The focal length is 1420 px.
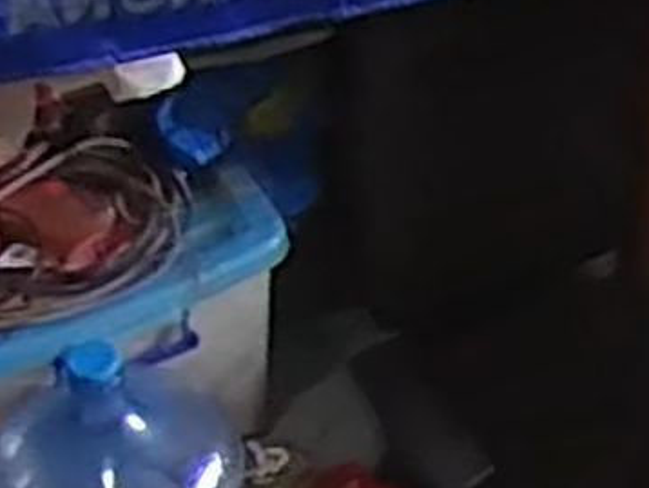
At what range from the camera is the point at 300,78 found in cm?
173.3

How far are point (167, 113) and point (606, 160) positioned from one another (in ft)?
1.944

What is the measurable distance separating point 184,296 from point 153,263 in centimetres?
5.0

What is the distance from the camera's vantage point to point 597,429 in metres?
1.731

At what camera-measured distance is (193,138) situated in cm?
172.8

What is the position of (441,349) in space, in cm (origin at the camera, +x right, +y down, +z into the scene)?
(14.3, 12.9, 174.2)

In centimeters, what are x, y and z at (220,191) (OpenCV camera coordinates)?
(-12.7, -6.5, 177.5)

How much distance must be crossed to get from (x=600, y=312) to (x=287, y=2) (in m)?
0.880

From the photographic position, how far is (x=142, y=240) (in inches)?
64.17

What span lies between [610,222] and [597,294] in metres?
0.188

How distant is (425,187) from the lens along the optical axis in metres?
1.889

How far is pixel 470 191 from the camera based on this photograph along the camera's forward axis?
1910mm

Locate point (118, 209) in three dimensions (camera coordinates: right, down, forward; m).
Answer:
(-0.232, -0.039, 1.657)

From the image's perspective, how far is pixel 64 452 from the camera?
1460 mm

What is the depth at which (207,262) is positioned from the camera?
163.4cm

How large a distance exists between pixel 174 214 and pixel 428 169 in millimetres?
378

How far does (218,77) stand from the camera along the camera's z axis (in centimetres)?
170.9

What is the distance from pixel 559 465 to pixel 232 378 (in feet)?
1.399
